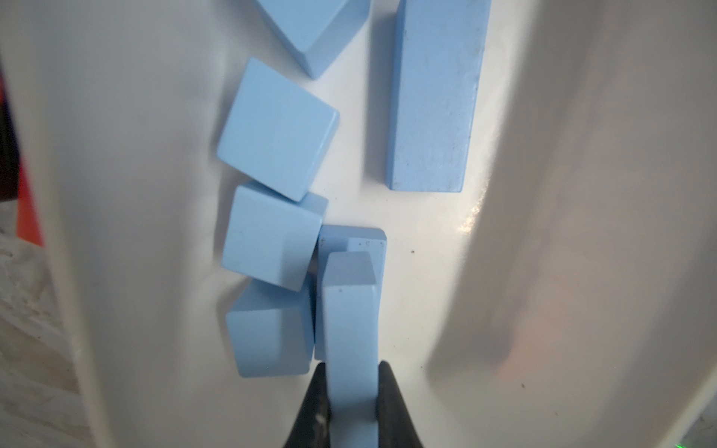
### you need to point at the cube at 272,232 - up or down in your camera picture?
Up.

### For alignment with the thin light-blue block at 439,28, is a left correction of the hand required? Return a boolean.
False

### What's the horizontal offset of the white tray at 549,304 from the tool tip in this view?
Right: 8.7 centimeters.

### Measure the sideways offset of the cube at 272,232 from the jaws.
Left: 2.8 centimeters.

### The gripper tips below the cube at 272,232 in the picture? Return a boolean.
True.

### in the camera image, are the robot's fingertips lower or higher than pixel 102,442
Higher.

